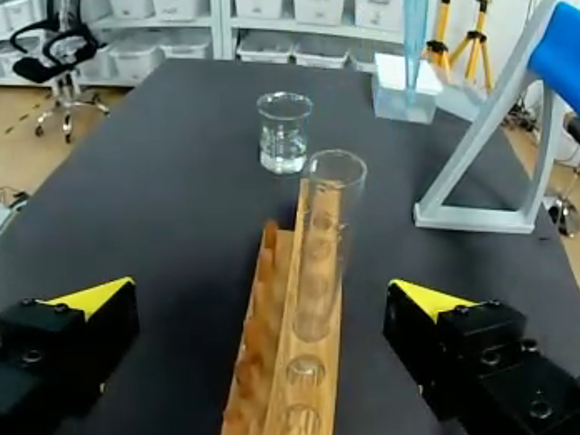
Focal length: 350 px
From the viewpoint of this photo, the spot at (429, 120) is 53.3 cm away.
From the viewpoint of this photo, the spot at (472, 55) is 163.2 cm away.
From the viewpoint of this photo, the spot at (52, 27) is 153.2 cm away.
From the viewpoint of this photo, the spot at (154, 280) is 31.5 cm away.
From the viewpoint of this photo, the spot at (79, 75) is 201.6 cm away.
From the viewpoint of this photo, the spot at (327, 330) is 19.8 cm away.
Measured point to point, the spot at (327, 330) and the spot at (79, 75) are 258.0 cm apart.
